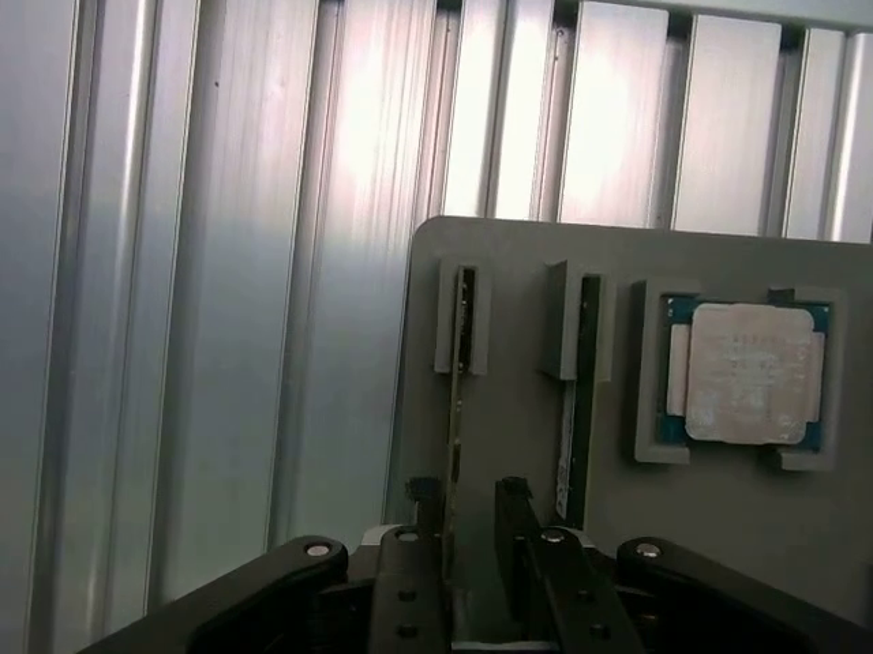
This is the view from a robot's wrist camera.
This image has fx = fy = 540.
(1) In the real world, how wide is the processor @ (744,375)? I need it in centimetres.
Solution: about 4.9 cm
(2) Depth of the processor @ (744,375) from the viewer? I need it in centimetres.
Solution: about 16.5 cm
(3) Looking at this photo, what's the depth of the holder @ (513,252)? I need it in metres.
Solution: about 0.176 m
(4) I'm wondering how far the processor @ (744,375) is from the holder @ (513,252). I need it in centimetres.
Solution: about 8.1 cm
